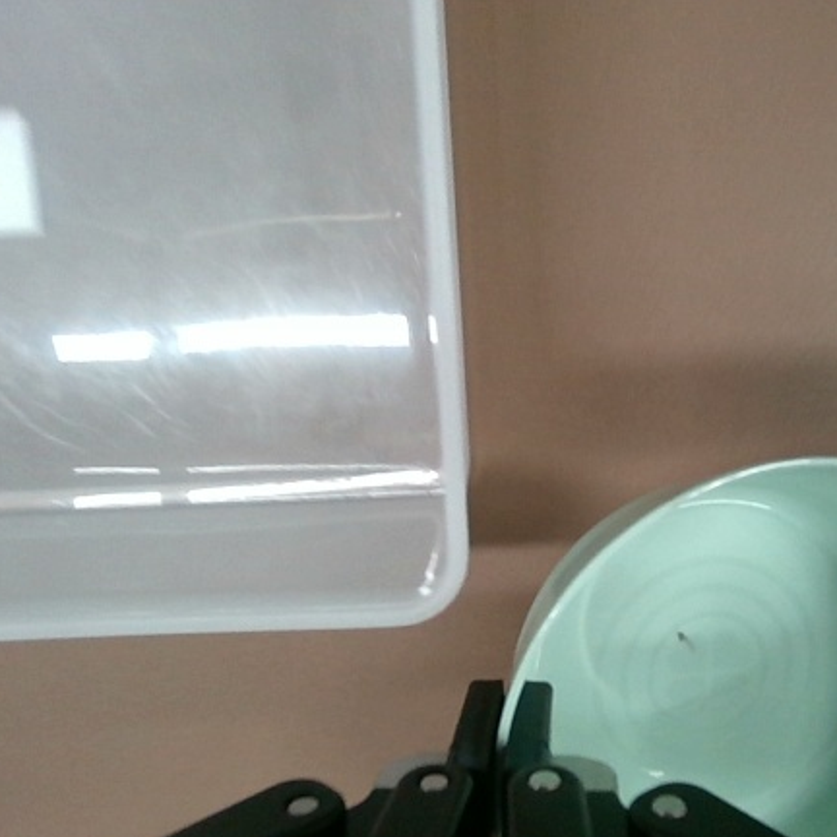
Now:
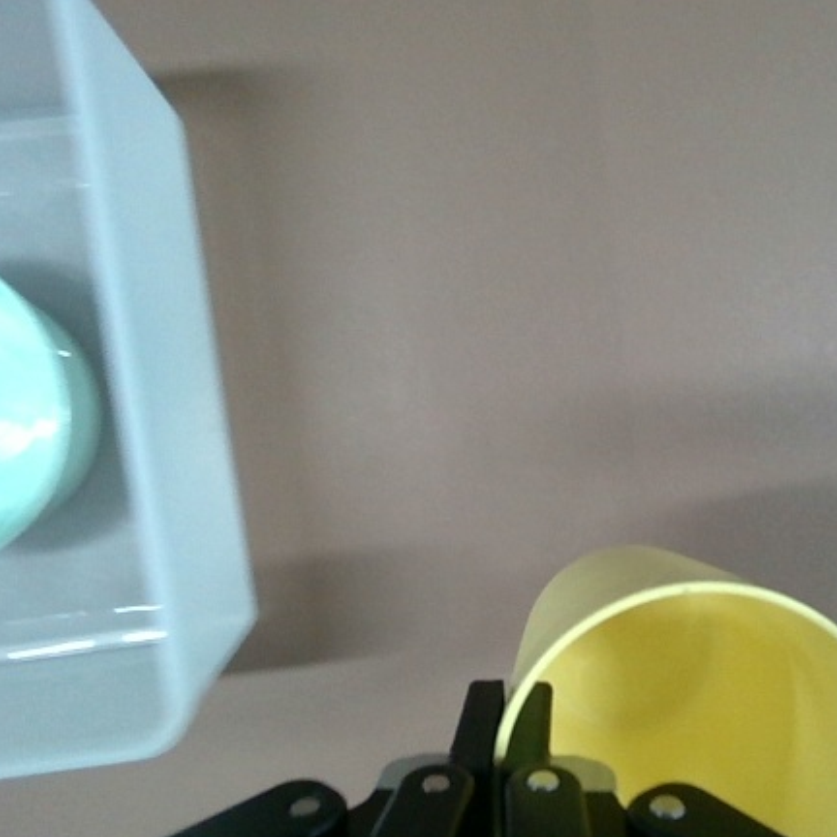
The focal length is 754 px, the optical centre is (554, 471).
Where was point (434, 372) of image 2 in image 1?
[735, 179]
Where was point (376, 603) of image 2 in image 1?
[629, 474]
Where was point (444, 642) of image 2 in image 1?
hidden
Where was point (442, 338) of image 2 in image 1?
[750, 133]
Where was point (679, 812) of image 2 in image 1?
on the gripper
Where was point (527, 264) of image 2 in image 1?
out of view
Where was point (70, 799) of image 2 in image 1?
[236, 679]
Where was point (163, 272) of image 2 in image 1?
out of view
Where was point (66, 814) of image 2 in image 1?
[231, 697]
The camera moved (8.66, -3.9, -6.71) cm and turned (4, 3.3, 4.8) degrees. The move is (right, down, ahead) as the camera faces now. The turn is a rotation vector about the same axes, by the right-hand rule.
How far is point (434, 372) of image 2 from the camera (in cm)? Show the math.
In image 1: (735, 179)
Lens distortion: small
Corrected for the turn = (735, 179) rotated by (-4, -3.3, -4.8) degrees = (664, 229)
Parallax in x = 664 − 434 = 230 px
Pixels from centre = 664 − 554 = 110 px
Depth = (focal length × move right − pixels from centre × move ahead) ÷ parallax = (754 × 8.66 − 110 × (-6.71)) ÷ 230 = (6529.64 − (-738.1)) ÷ 230 = 7267.74 ÷ 230 = 31.6 cm
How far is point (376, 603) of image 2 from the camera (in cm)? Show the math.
In image 1: (629, 474)
Lens distortion: small
Corrected for the turn = (629, 474) rotated by (-4, -3.3, -4.8) degrees = (588, 522)
Parallax in x = 588 − 376 = 212 px
Pixels from centre = 588 − 554 = 34 px
Depth = (focal length × move right − pixels from centre × move ahead) ÷ parallax = (754 × 8.66 − 34 × (-6.71)) ÷ 212 = (6529.64 − (-228.14)) ÷ 212 = 6757.78 ÷ 212 = 31.9 cm
